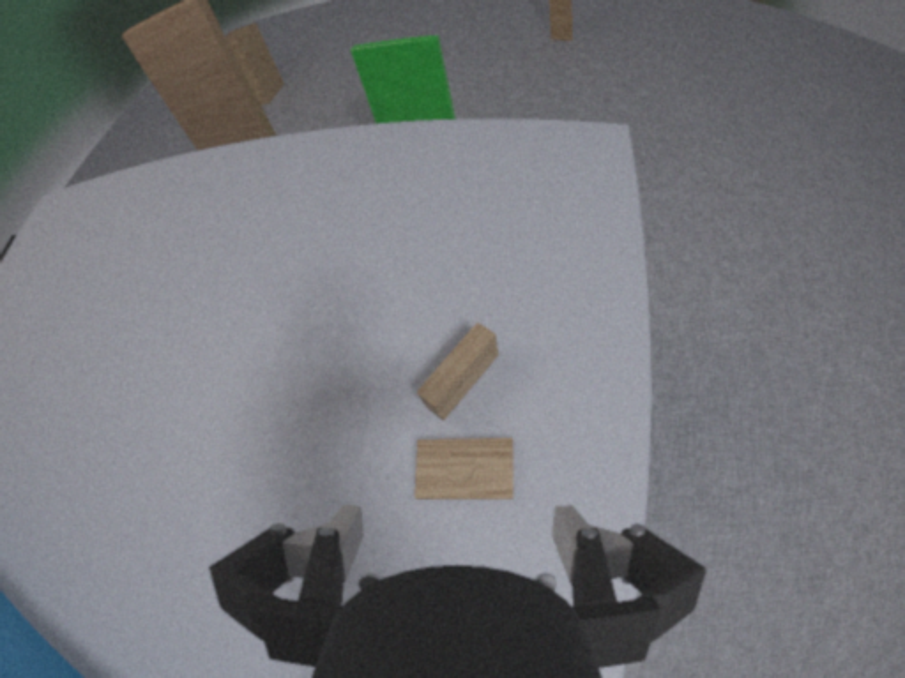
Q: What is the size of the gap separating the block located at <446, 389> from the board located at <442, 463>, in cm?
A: 2.2
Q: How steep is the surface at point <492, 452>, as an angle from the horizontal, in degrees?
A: 0
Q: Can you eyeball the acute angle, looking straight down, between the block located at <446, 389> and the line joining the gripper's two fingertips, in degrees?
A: 50
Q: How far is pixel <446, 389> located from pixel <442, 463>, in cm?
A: 7.7
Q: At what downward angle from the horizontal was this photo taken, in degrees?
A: 61
